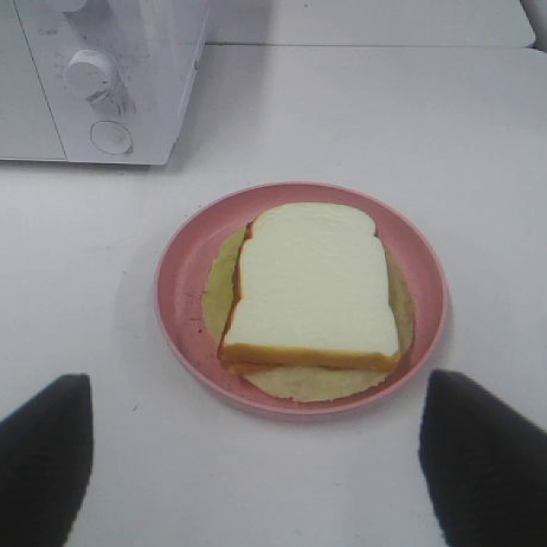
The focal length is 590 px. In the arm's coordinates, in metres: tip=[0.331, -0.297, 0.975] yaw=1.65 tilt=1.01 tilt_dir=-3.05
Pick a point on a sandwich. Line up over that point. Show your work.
Sandwich: pixel (313, 288)
Spot straight below the gripper: below the picture
Gap right in the picture ≈ 0.039 m
Gap up in the picture ≈ 0.176 m
Picture right, in the arm's axes = (cos(yaw), sin(yaw)) = (cos(1.65), sin(1.65)) = (-0.079, 0.997)
Picture up, in the arm's axes = (-sin(yaw), cos(yaw)) = (-0.997, -0.079)
Move = gap right × picture right + gap up × picture up = 0.039 × (-0.079, 0.997) + 0.176 × (-0.997, -0.079) = (-0.179, 0.025) m
Goal = tip + move = (0.331, -0.297) + (-0.179, 0.025) = (0.152, -0.272) m
Distance to move = √((-0.179)² + 0.025²) = 0.181 m
Lined up to begin with (within 0.02 m)? 0.181 ≥ 0.02, so no
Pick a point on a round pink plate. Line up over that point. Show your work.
Round pink plate: pixel (184, 264)
Spot straight below the gripper: below the picture
Gap right in the picture ≈ -0.055 m
Gap up in the picture ≈ 0.228 m
Picture right, in the arm's axes = (cos(yaw), sin(yaw)) = (cos(1.65), sin(1.65)) = (-0.079, 0.997)
Picture up, in the arm's axes = (-sin(yaw), cos(yaw)) = (-0.997, -0.079)
Move = gap right × picture right + gap up × picture up = -0.055 × (-0.079, 0.997) + 0.228 × (-0.997, -0.079) = (-0.223, -0.073) m
Goal = tip + move = (0.331, -0.297) + (-0.223, -0.073) = (0.108, -0.370) m
Distance to move = √((-0.223)² + (-0.073)²) = 0.235 m
Lined up to begin with (within 0.02 m)? 0.235 ≥ 0.02, so no
